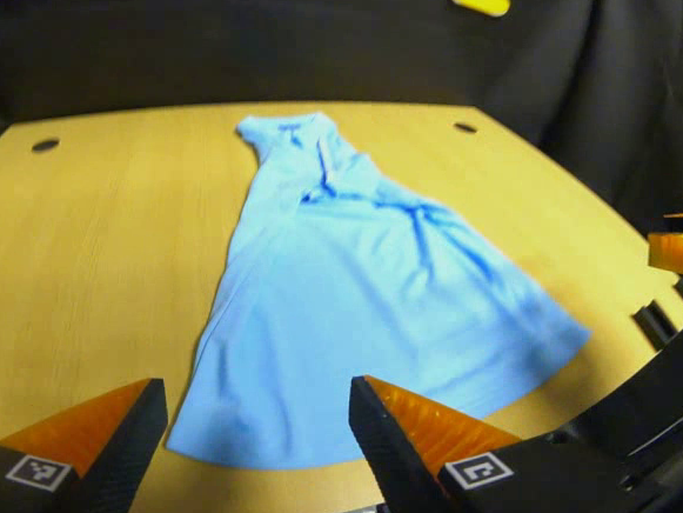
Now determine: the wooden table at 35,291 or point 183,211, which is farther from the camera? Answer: That's point 183,211.
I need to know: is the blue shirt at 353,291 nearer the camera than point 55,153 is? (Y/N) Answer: Y
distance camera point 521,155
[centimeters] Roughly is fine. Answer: It's about 69 cm away.
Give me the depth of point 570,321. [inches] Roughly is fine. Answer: 13 in.
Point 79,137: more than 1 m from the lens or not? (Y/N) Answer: N
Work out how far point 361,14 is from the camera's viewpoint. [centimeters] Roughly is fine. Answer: Point 361,14 sits about 56 cm away.
